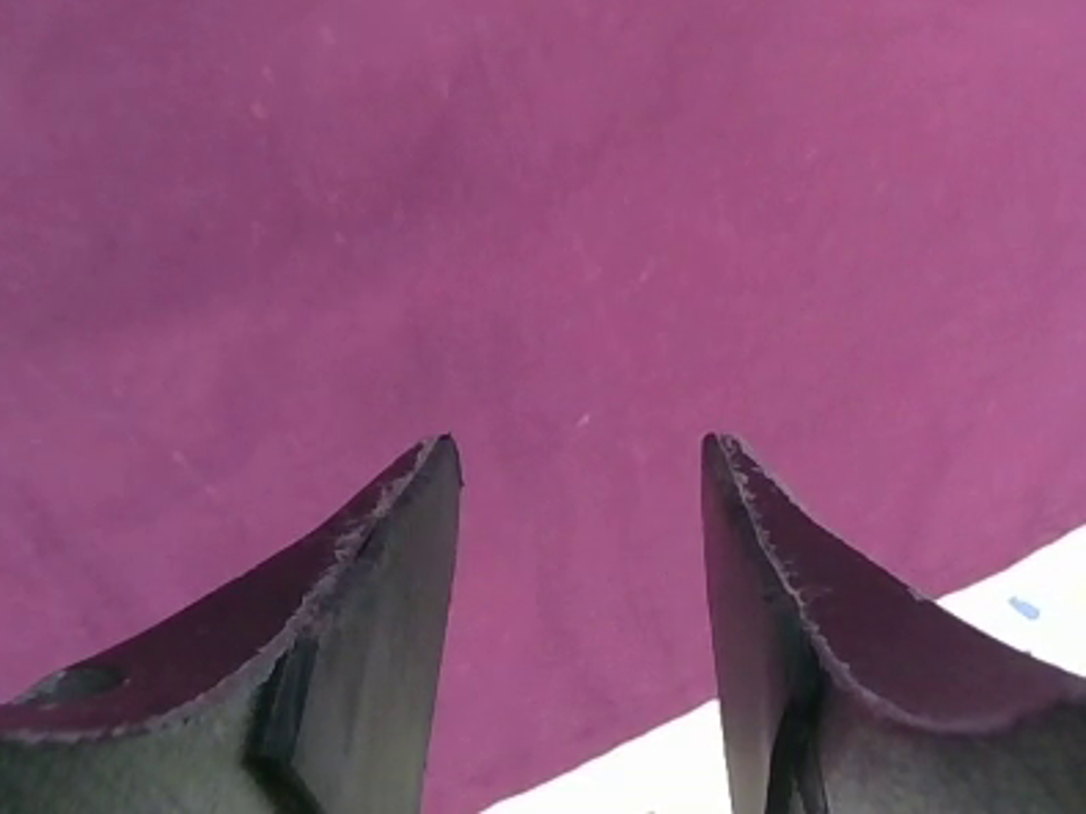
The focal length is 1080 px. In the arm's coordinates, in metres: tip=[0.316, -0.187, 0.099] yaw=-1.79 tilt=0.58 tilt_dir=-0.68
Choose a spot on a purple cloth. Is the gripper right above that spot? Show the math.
Purple cloth: at (323, 37)
Spot straight below the gripper: (487, 267)
Offset right in the picture ≈ -0.029 m
Offset up in the picture ≈ 0.048 m
Picture right, in the arm's axes = (cos(yaw), sin(yaw)) = (cos(-1.79), sin(-1.79)) = (-0.217, -0.976)
Picture up, in the arm's axes = (-sin(yaw), cos(yaw)) = (0.976, -0.217)
Move = offset right × picture right + offset up × picture up = -0.029 × (-0.217, -0.976) + 0.048 × (0.976, -0.217) = (0.053, 0.018) m
New position = tip + move = (0.316, -0.187) + (0.053, 0.018) = (0.369, -0.169) m
Distance to move = √(0.053² + 0.018²) = 0.056 m
Lined up (within 0.02 m)? 0.056 ≥ 0.02, so no
